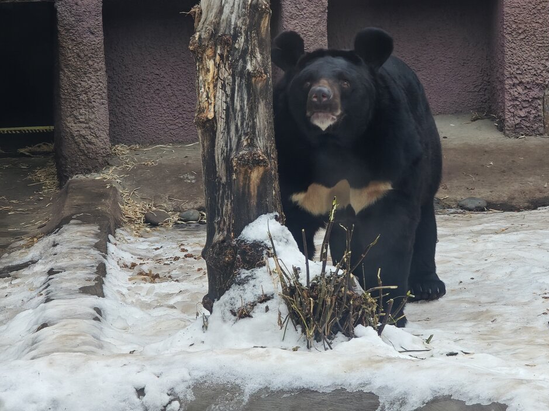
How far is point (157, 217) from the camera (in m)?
13.71
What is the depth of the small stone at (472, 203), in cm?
1434.4
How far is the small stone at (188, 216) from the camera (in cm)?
1394.5
